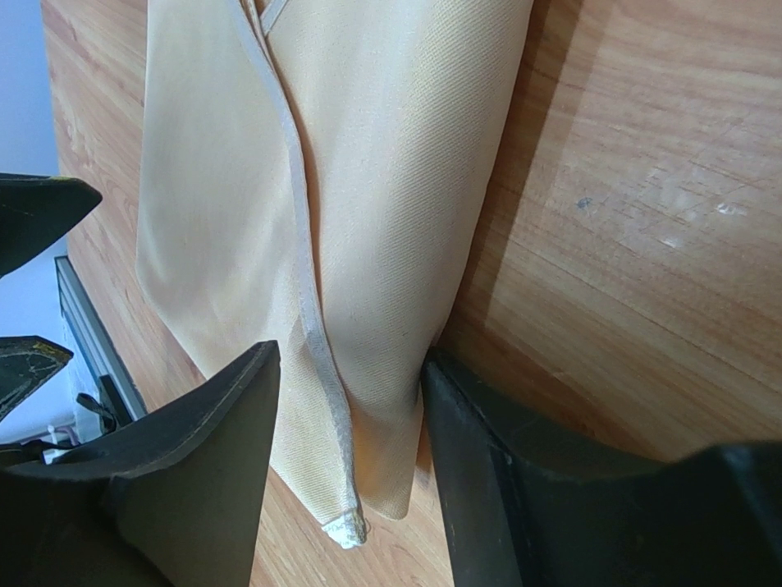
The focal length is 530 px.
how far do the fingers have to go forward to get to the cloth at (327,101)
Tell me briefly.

Approx. 2.2 in.

